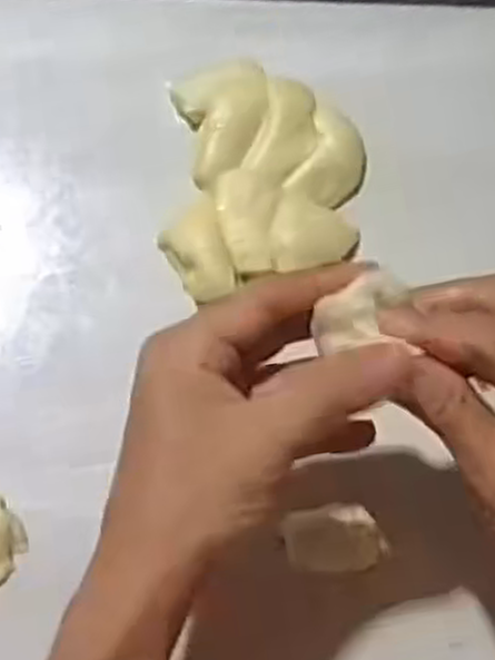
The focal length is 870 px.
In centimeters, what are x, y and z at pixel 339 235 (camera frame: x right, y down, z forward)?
(4.9, -5.2, 47.8)

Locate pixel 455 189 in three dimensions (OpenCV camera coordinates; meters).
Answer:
(0.114, -0.079, 0.490)

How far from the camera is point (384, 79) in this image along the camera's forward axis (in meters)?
0.49

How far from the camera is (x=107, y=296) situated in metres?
0.47

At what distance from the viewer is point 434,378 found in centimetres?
32.2

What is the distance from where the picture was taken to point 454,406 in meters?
0.32

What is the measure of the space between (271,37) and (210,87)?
0.172ft

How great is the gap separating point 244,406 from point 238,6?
29.9 cm

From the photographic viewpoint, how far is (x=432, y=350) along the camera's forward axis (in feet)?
1.05

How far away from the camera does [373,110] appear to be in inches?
19.53

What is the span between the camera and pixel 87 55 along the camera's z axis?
1.640 feet

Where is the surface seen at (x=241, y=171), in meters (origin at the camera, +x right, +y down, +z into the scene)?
(-0.003, -0.087, 0.473)

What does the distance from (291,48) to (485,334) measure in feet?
0.82

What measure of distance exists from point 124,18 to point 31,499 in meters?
0.28

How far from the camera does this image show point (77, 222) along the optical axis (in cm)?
47.9

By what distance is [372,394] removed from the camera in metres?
0.30

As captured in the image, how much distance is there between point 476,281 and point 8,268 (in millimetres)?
249

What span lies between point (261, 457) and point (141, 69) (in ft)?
0.95
